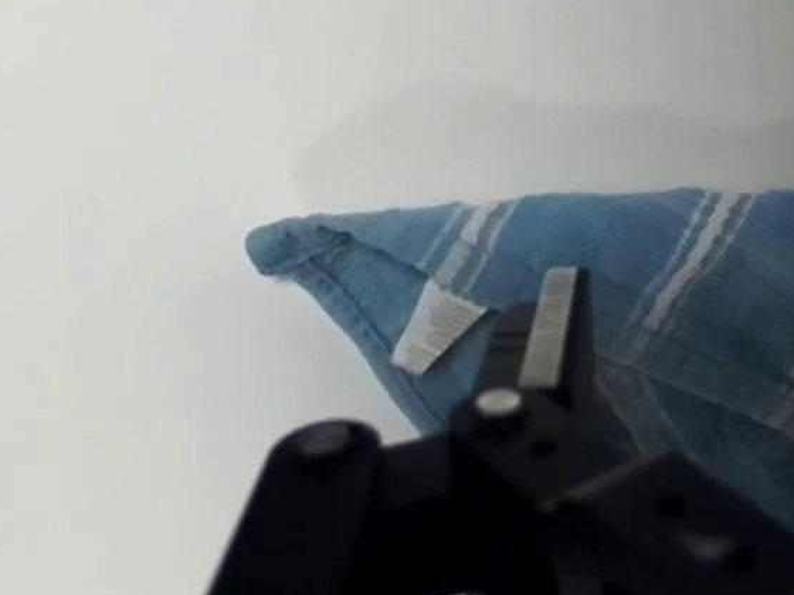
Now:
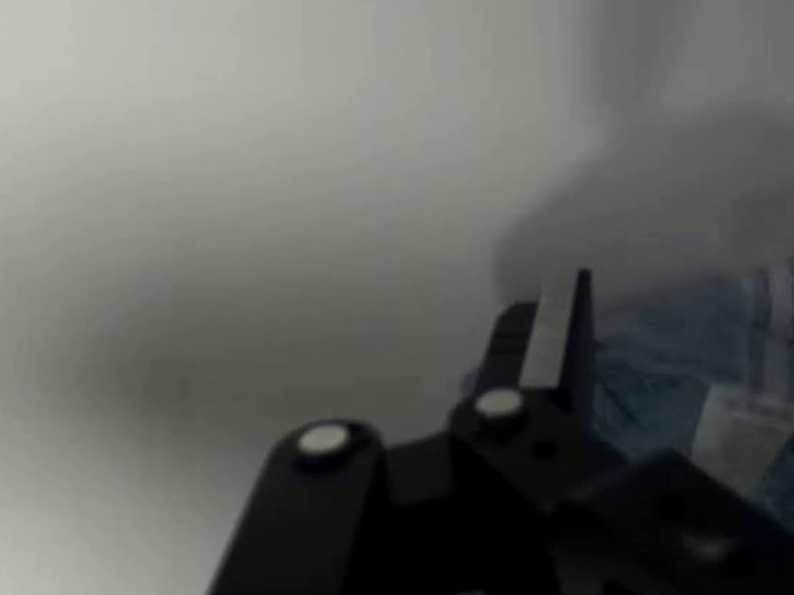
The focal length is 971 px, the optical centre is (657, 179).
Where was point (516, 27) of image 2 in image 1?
[315, 12]
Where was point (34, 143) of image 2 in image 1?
[14, 51]
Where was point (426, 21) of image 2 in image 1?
[253, 3]
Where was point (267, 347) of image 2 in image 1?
[143, 197]
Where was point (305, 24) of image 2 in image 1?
out of view
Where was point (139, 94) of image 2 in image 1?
[75, 28]
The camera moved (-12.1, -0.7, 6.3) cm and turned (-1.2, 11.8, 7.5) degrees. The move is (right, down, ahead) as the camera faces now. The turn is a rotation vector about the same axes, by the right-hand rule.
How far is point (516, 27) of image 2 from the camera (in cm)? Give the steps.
Match in image 1: (315, 12)
Lens distortion: small
Corrected for the turn = (315, 12) rotated by (1.2, -11.8, -7.5) degrees = (44, 37)
Parallax in x = 44 − 516 = -472 px
Pixels from centre = 44 − 657 = -613 px
Depth = (focal length × move right − pixels from centre × move ahead) ÷ parallax = (971 × (-12.1) − (-613) × 6.3) ÷ (-472) = (-11749.1 − (-3861.9)) ÷ (-472) = -7887.2 ÷ (-472) = 16.7 cm
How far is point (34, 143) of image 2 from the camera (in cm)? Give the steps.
Match in image 1: (14, 51)
Lens distortion: small
Corrected for the turn = (14, 51) rotated by (1.2, -11.8, -7.5) degrees = (-342, 120)
Parallax in x = -342 − 34 = -376 px
Pixels from centre = -342 − 657 = -999 px
Depth = (focal length × move right − pixels from centre × move ahead) ÷ parallax = (971 × (-12.1) − (-999) × 6.3) ÷ (-376) = (-11749.1 − (-6293.7)) ÷ (-376) = -5455.4 ÷ (-376) = 14.5 cm
